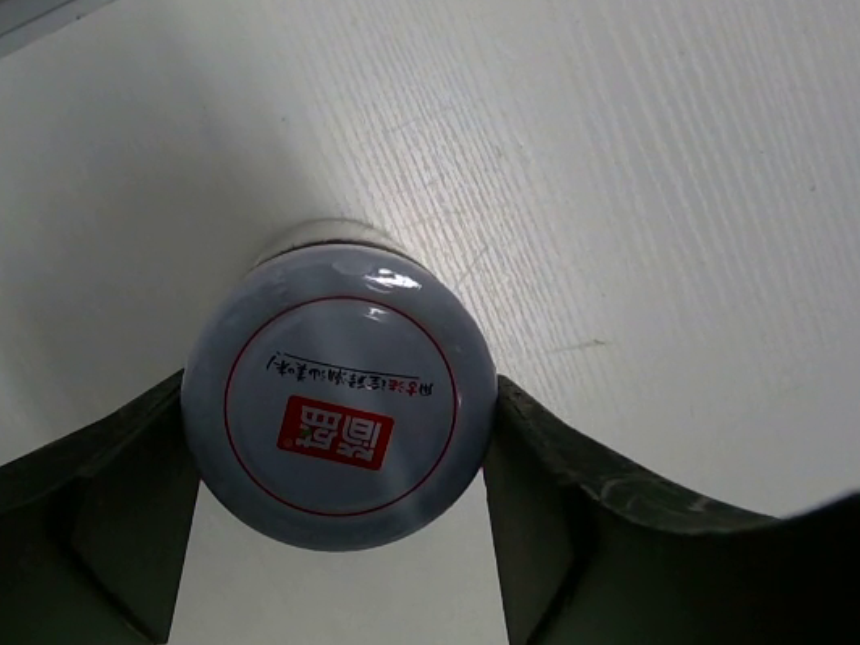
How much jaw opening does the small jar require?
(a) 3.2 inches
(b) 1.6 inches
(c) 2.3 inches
c
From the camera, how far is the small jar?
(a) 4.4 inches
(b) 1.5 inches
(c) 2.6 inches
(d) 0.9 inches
a
